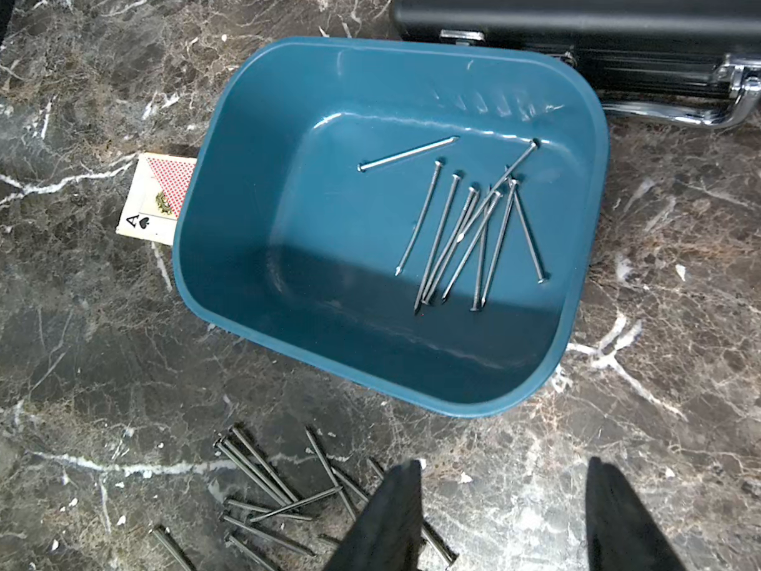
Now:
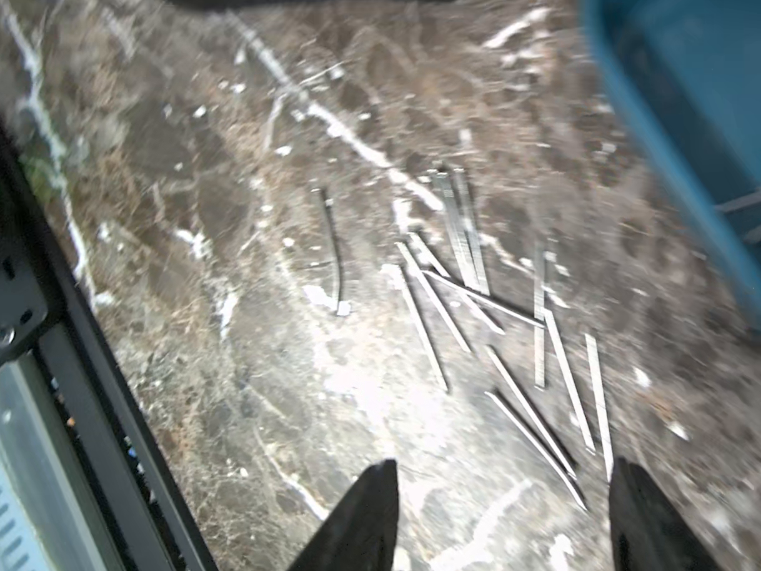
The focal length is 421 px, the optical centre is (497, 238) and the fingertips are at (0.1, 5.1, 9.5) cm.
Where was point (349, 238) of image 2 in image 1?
[192, 543]
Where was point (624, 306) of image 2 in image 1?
[380, 422]
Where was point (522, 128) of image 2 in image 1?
[256, 362]
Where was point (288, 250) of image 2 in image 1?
out of view
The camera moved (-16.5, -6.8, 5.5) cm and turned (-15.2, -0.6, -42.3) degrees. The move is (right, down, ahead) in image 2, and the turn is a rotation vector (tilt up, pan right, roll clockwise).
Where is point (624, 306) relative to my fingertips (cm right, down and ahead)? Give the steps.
Match in image 1: (380, 422)
Lens distortion: small
With the camera's turn undone = (380, 422) rotated by (15.2, 0.6, 42.3) degrees = (339, 193)
Shift in x = 339 - 624 = -285 px
Pixels from centre = 339 - 497 = -158 px
Depth = (focal length * move right - pixels from centre * move ahead) / shift = (421 * (-16.5) - (-158) * 5.5) / (-285) = (-6946.5 - (-869)) / (-285) = -6077.5 / (-285) = 21.3 cm
Right of the camera ≈ 6.4 cm
Down from the camera ≈ 3.2 cm
Offset = (right, down, depth) - fingertips = (6.4, 3.2, 21.3) - (0.1, 5.1, 9.5) = (6.3, -1.9, 11.8) cm
Between the fingers? no
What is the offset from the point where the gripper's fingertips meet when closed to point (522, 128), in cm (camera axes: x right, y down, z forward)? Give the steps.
Match in image 1: (256, 362)
Lens distortion: small
With the camera's turn undone = (256, 362) rotated by (15.2, 0.6, 42.3) degrees = (277, 64)
Shift in x = 277 - 522 = -245 px
Pixels from centre = 277 - 497 = -220 px
Depth = (focal length * move right - pixels from centre * move ahead) / shift = (421 * (-16.5) - (-220) * 5.5) / (-245) = (-6946.5 - (-1210)) / (-245) = -5736.5 / (-245) = 23.4 cm
Right of the camera ≈ 1.4 cm
Down from the camera ≈ -5.7 cm
Offset = (right, down, depth) - fingertips = (1.4, -5.7, 23.4) - (0.1, 5.1, 9.5) = (1.3, -10.8, 13.9) cm
Between the fingers? no
